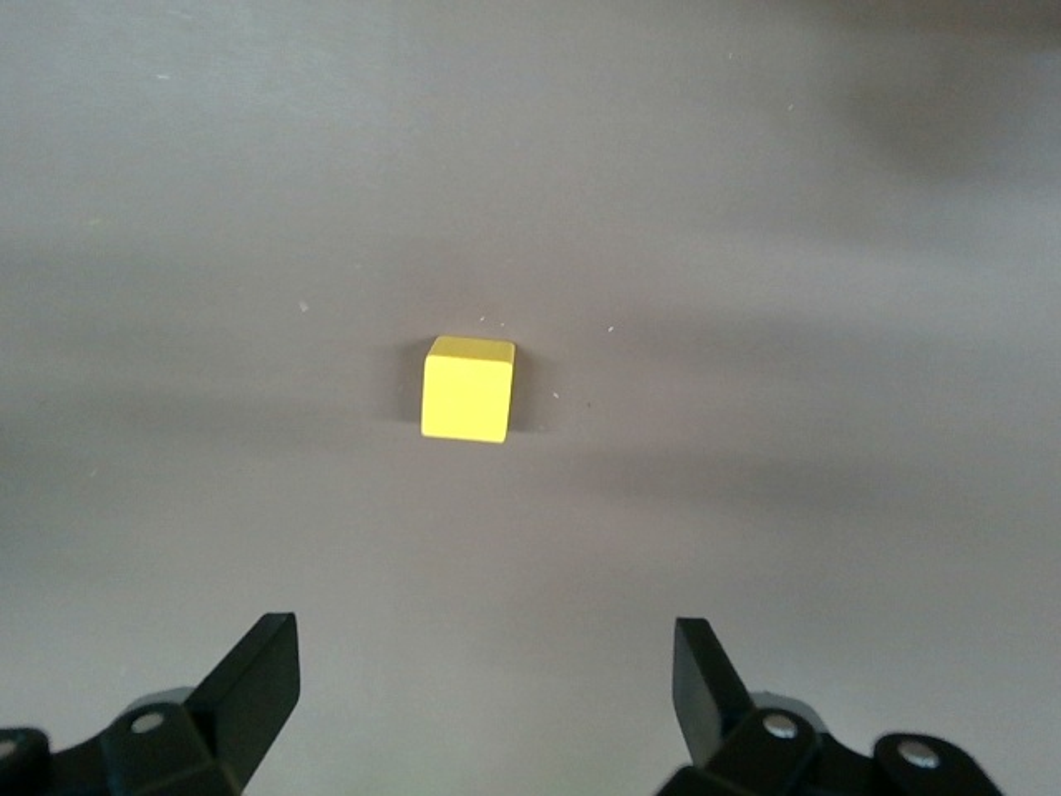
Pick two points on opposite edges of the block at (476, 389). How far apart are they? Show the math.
Real span ≈ 5.3 cm
Edges: (421, 384), (513, 393)
Apparent span = sqrt((513 - 421)^2 + (393 - 384)^2) = 92 px
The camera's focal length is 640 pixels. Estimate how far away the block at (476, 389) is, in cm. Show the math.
Depth = focal length * real span / apparent span = 640 * 5.3 / 92 = 36.9 cm
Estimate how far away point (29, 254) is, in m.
0.387
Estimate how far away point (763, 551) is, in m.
0.460
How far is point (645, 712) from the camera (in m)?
0.510
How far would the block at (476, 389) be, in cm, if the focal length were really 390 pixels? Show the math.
Depth = focal length * real span / apparent span = 390 * 5.3 / 92 = 22.5 cm
